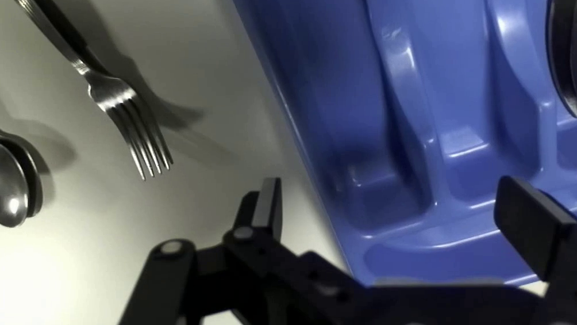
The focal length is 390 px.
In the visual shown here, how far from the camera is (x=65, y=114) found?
263 millimetres

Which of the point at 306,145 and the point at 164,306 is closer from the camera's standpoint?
the point at 164,306

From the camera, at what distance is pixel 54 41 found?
22.7 cm

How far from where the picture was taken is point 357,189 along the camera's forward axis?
0.29 metres

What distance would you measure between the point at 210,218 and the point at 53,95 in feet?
0.45

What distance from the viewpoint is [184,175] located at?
0.959ft

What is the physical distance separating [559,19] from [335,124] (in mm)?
151

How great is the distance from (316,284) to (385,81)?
0.19 m

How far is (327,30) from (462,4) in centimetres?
8.1

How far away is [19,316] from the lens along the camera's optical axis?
37.3 centimetres

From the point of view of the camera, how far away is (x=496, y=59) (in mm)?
239

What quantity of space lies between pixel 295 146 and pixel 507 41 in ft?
0.50

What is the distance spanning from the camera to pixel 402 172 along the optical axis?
0.29m

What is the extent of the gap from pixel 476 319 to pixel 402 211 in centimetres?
19.3

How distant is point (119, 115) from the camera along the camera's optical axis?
0.837 feet

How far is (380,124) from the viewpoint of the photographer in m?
0.27

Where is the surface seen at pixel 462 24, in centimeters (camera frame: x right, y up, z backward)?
(10.7, 8.4, -23.1)

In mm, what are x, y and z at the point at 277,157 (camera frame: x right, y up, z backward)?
(-8, 4, -285)

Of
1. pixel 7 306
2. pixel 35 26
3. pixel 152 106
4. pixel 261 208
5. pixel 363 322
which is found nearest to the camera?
pixel 363 322

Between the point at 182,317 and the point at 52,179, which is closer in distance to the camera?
the point at 182,317

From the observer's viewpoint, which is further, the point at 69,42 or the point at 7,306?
the point at 7,306

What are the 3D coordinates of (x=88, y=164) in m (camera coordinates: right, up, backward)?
(-0.139, -0.001, -0.285)

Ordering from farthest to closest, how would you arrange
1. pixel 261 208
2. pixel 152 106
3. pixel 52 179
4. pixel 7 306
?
pixel 7 306, pixel 52 179, pixel 152 106, pixel 261 208
